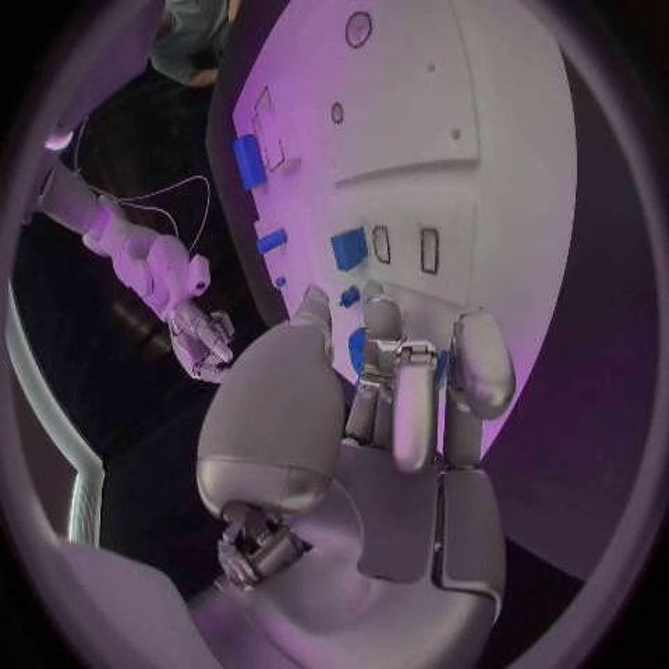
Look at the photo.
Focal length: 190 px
Along the camera's viewing axis, the spot at pixel (304, 124) is 4.9 in out.
Along the camera's viewing axis, the spot at pixel (261, 155) is 7.4 in out.
Along the camera's viewing axis, the spot at pixel (229, 183) is 13.1 in out.
